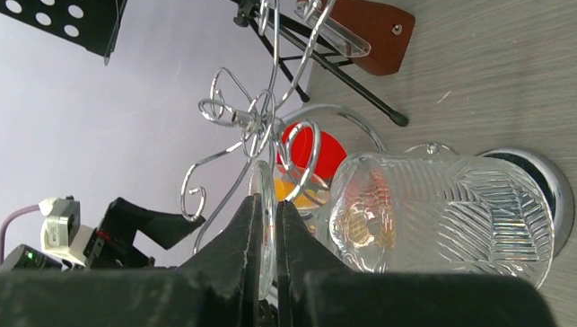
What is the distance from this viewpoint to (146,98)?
2.778ft

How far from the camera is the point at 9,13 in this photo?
1.981ft

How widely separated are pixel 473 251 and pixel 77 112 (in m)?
0.827

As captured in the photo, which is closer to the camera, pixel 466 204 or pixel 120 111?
pixel 466 204

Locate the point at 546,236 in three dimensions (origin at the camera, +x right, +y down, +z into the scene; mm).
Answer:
(98, 28, 150)

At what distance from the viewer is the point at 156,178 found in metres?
0.862

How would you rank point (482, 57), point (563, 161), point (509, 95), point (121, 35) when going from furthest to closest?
point (121, 35) > point (482, 57) > point (509, 95) > point (563, 161)

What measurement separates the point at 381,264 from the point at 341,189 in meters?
0.034

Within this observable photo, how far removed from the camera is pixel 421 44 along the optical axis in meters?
0.648

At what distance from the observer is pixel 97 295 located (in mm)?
33

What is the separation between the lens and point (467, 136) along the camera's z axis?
0.521m

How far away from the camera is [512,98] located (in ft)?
1.573

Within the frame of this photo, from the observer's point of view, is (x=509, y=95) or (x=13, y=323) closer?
(x=13, y=323)

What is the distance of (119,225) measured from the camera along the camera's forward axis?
0.500m

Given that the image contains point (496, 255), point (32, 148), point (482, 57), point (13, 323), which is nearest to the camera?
point (13, 323)

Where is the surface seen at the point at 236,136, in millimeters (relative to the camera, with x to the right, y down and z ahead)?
(-128, -67, 946)

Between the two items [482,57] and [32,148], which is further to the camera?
[32,148]

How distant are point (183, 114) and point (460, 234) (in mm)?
813

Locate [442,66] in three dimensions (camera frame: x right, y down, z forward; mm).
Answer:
(234, -147, 593)

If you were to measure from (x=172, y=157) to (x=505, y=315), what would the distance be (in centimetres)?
89.1

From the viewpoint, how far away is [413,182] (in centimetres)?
14.8

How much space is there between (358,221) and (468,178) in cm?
4.9

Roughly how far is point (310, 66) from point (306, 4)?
1.155 feet
